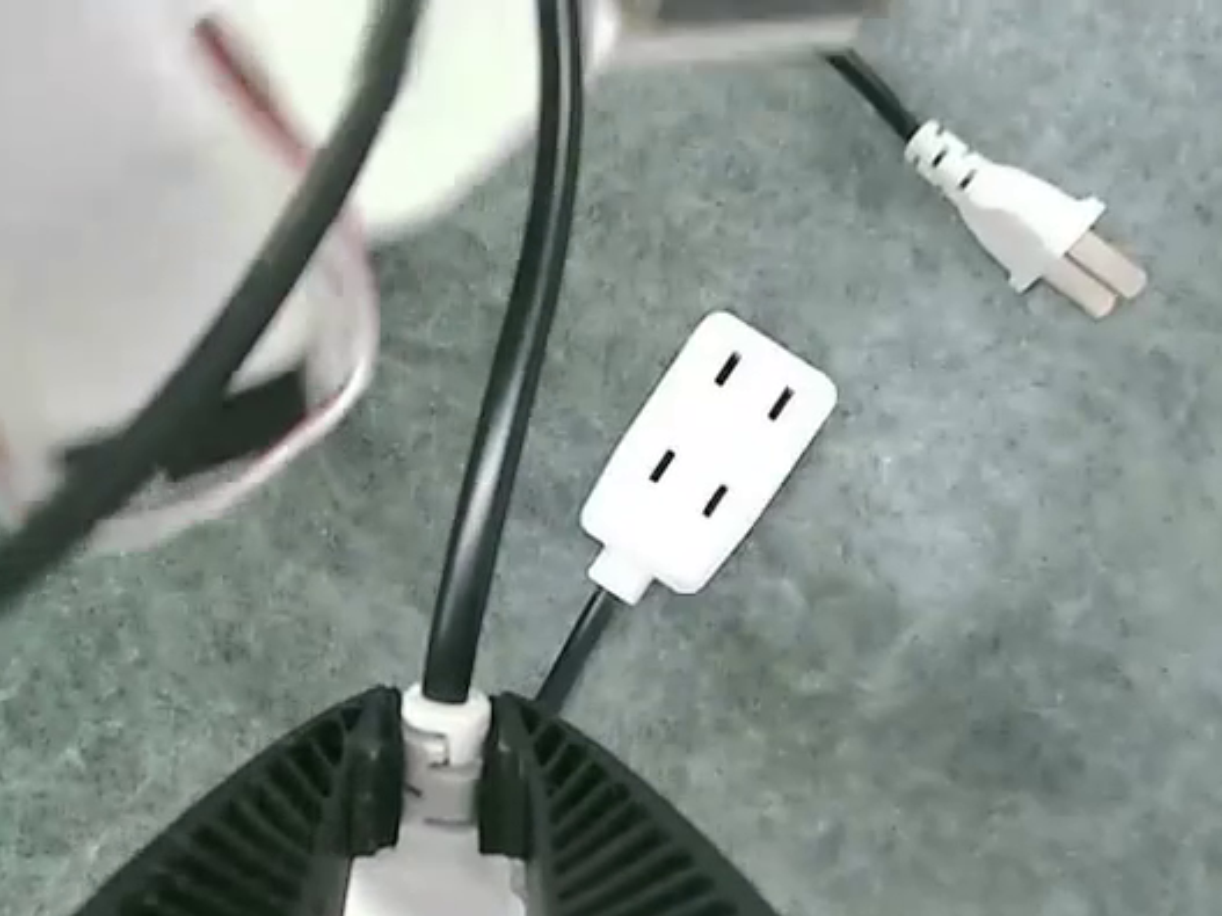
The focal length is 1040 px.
From where the picture was taken, the outlet block located at (706, 453) is about twenty centimetres away.
The real-world length of the outlet block located at (706, 453) comes to approximately six centimetres.
Width-wise, the outlet block located at (706, 453) comes in at three centimetres.
